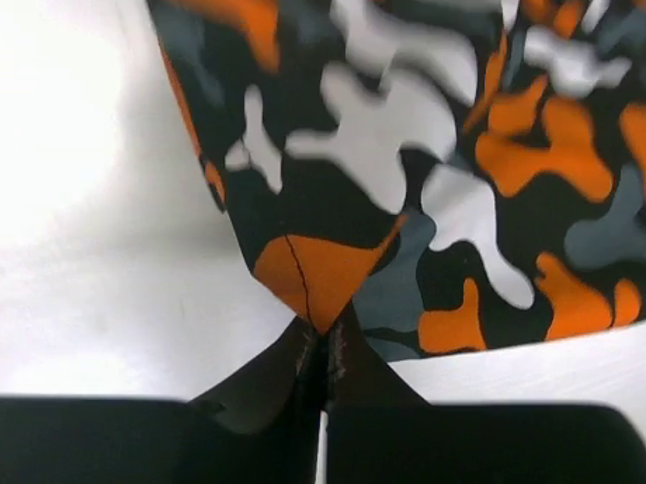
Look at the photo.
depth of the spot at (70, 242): 19.6 centimetres.
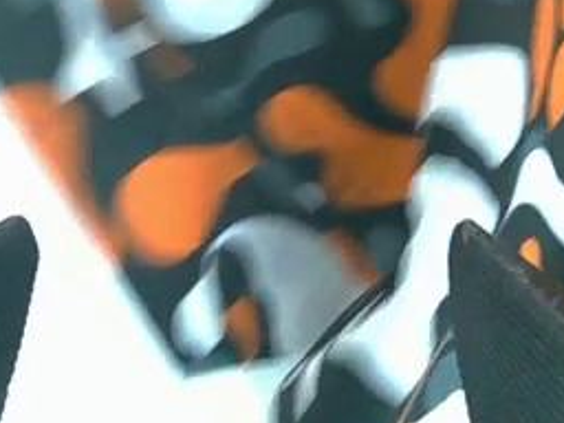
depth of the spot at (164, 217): 19.5 centimetres.
